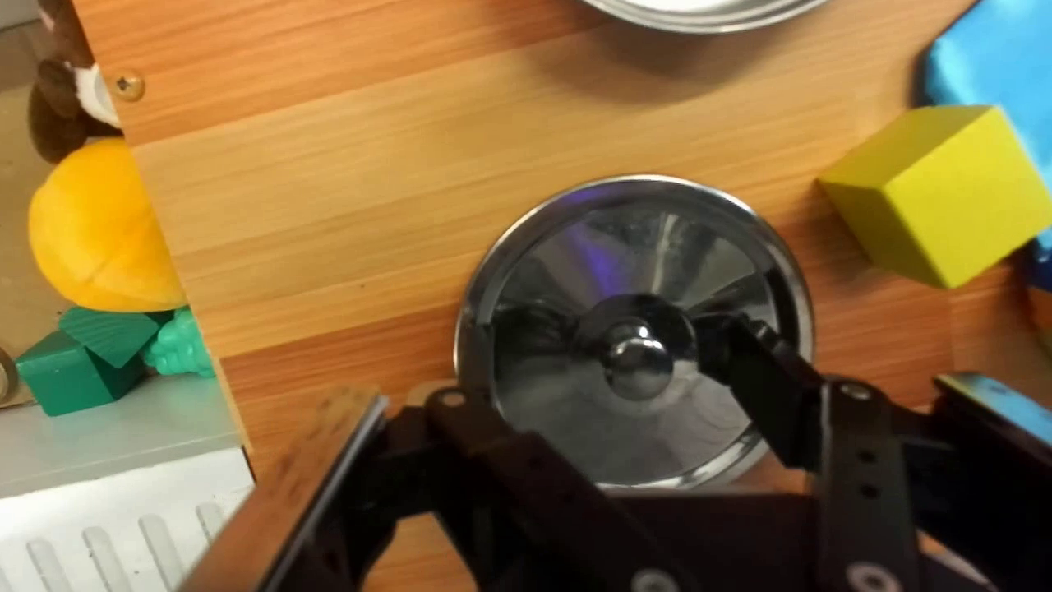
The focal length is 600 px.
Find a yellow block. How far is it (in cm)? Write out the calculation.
Position in the image: (937, 190)
Endpoints: (893, 122), (990, 265)
Size in the image = √((990 - 893)² + (265 - 122)²) = 173 px
True size ≈ 4.0 cm
Depth = focal length · true size / size in the image = 600 · 4.0 / 173 = 13.9 cm
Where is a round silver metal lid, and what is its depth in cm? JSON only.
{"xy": [641, 252], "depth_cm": 15.4}
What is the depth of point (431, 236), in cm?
15.7
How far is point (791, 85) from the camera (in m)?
0.147
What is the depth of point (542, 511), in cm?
8.3
